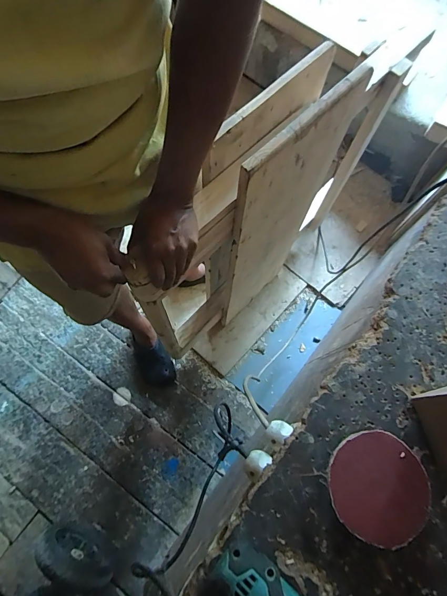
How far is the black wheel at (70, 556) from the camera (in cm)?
85.3
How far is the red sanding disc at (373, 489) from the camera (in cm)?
32.0
